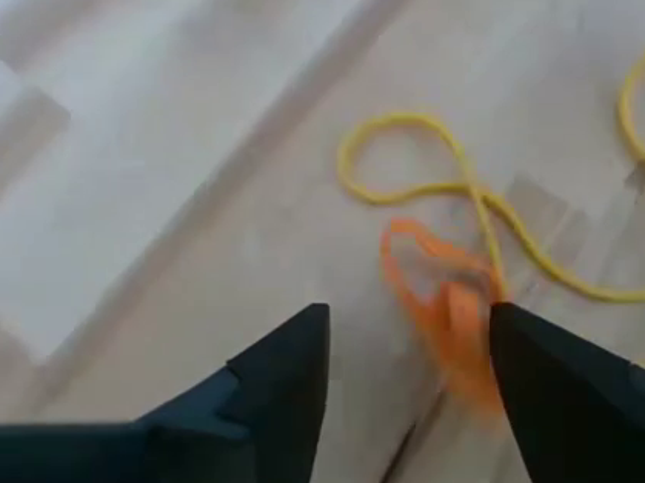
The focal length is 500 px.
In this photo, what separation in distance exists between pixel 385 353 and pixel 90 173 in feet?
0.29

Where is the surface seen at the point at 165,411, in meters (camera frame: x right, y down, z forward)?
(-0.019, 0.021, 0.063)

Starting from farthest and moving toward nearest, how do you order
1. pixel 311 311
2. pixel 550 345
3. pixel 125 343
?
pixel 125 343 > pixel 311 311 > pixel 550 345

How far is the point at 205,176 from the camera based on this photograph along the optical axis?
0.13 meters

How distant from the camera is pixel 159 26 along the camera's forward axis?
5.69 inches

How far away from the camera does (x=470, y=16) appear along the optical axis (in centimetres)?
13.3

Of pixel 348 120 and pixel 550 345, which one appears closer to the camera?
pixel 550 345

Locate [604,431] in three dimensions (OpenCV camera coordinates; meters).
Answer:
(0.036, 0.025, 0.061)

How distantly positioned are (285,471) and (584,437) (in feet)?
0.14

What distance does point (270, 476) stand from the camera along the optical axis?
0.200ft

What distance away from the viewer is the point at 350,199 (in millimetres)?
123

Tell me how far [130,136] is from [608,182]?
12.3cm

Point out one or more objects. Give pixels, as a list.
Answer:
- orange band (442,299)

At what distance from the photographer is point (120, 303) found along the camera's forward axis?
124mm

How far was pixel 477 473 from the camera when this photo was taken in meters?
0.10

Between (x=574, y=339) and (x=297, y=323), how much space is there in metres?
0.05

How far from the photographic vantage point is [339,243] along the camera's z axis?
0.12 m

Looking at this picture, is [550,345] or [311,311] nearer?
[550,345]
